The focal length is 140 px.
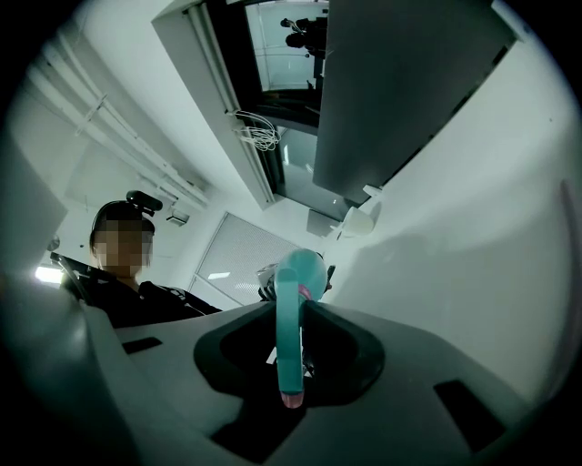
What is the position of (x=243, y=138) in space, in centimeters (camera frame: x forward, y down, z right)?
(87.7, -73.2, -37.6)

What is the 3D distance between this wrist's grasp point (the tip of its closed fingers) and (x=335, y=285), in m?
0.46

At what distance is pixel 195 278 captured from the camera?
1.91 metres

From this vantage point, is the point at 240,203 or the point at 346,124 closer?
the point at 346,124

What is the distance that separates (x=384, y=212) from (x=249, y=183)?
137.7 centimetres

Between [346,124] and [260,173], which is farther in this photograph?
[260,173]

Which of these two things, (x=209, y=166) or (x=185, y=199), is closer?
(x=209, y=166)

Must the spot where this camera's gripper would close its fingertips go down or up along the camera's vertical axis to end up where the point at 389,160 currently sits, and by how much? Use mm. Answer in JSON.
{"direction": "up", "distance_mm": 247}

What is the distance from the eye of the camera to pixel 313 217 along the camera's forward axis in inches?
42.09

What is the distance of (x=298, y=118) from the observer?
0.69 meters

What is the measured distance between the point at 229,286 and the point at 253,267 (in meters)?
0.47

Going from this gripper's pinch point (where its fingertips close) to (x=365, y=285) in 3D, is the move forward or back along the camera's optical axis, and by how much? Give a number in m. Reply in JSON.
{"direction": "forward", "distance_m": 0.187}

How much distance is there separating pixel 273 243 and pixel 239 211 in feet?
2.45

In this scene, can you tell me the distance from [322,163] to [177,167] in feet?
7.25

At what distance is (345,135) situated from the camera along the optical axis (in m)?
0.28

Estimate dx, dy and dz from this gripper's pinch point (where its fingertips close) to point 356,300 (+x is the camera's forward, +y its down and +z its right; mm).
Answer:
(188, 102, 159)

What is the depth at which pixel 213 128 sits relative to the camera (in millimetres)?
684

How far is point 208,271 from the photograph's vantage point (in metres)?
1.91

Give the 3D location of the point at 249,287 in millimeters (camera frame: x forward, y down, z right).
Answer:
(1850, 729, -622)

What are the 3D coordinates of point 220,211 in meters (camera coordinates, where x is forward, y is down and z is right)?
(2.073, -0.398, -1.184)

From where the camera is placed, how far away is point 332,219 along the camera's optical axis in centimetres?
93.7

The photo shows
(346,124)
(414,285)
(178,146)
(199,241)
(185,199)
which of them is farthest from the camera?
(199,241)

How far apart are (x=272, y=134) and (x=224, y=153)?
0.41 meters

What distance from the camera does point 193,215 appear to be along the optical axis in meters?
2.07

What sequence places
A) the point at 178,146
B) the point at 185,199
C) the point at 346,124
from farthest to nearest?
1. the point at 185,199
2. the point at 178,146
3. the point at 346,124

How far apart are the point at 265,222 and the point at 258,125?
134.7 cm

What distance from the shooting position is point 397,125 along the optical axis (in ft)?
0.63
